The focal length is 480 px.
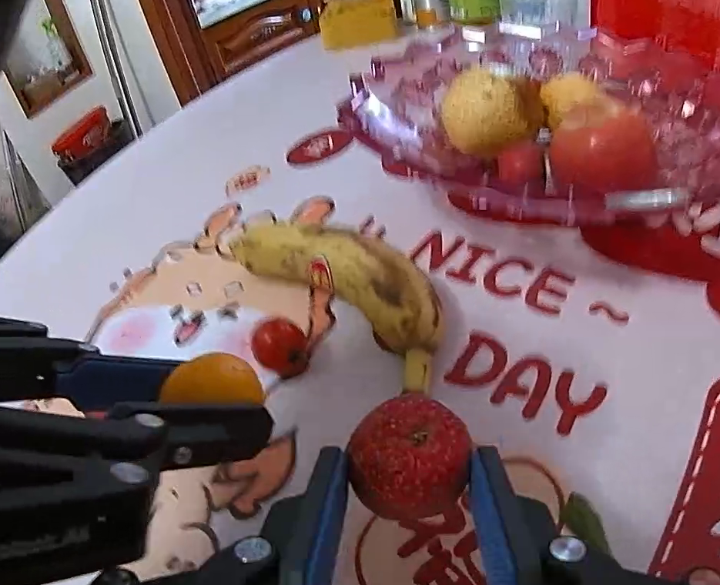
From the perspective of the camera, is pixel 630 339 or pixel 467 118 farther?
pixel 467 118

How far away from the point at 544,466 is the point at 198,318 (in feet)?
0.668

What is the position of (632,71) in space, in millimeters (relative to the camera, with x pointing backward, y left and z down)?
(-294, -205, -180)

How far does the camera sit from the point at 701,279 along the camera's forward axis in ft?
0.668

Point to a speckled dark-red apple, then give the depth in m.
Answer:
[410, 456], 0.107 m

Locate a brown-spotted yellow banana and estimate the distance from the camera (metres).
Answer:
(356,282), 0.215 metres

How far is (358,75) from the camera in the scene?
0.291 meters

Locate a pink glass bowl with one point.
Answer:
(699, 155)

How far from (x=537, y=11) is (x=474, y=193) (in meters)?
0.432

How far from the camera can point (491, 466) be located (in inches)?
3.97

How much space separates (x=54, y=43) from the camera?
1.177 metres

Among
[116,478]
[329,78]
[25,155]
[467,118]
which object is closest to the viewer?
[116,478]

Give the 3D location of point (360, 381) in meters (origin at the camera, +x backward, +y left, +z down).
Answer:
(-0.211, 0.000, 0.040)

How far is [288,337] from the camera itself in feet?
0.702

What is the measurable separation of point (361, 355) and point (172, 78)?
1.273 m

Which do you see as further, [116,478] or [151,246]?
[151,246]

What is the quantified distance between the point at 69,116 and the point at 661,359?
1667 mm

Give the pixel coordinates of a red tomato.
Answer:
[281, 347]

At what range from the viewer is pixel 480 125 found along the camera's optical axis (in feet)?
0.876

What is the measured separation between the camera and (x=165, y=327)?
0.270 meters

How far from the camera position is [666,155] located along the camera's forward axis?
266mm
